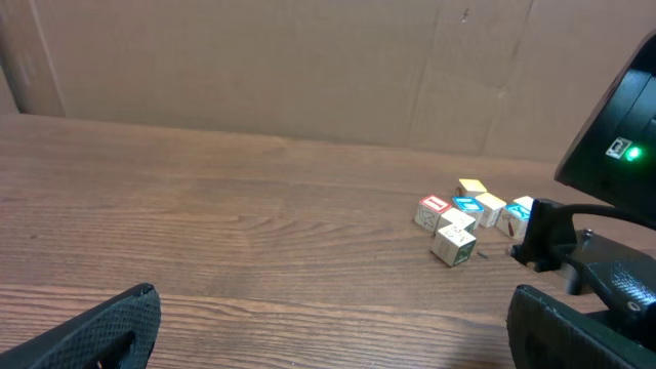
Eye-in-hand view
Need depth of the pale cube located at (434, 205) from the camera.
The depth is 16.0in.

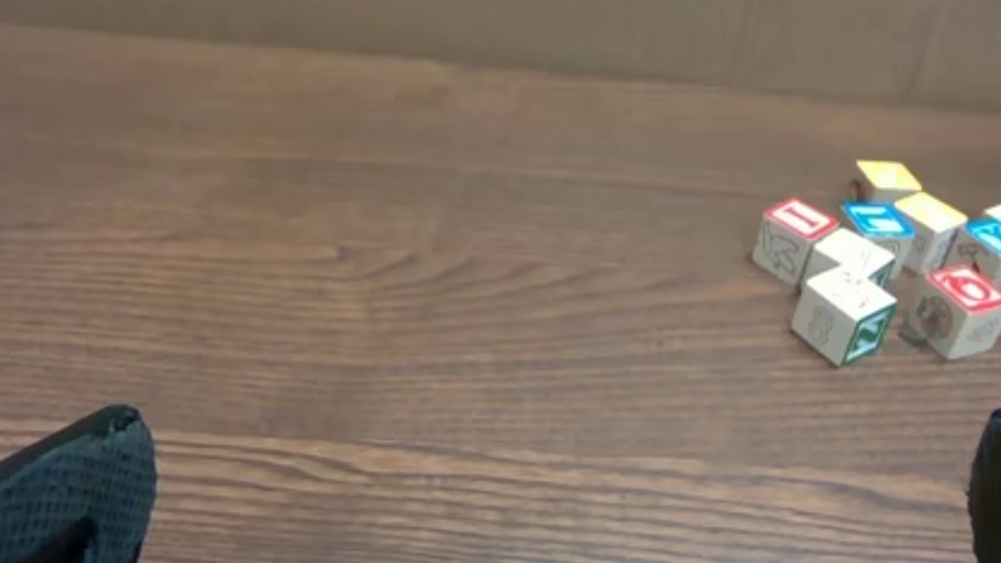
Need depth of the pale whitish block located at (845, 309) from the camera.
The depth is 13.7in.

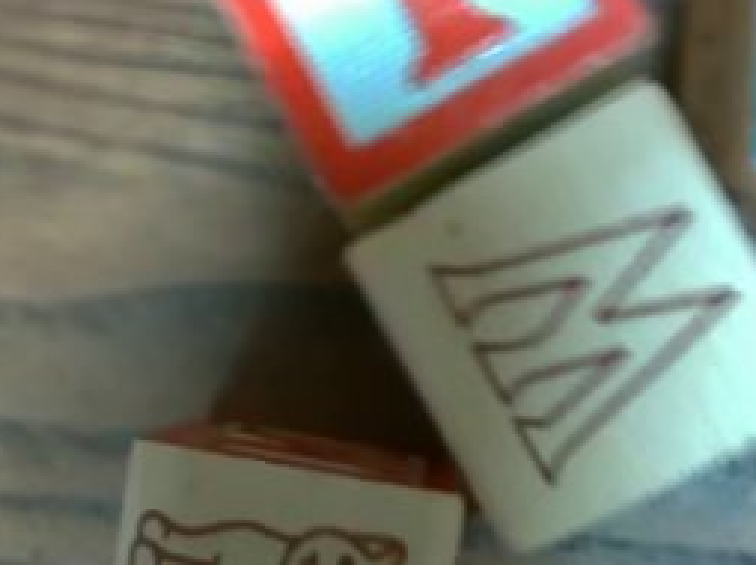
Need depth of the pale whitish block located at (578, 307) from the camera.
The depth is 3.2in.

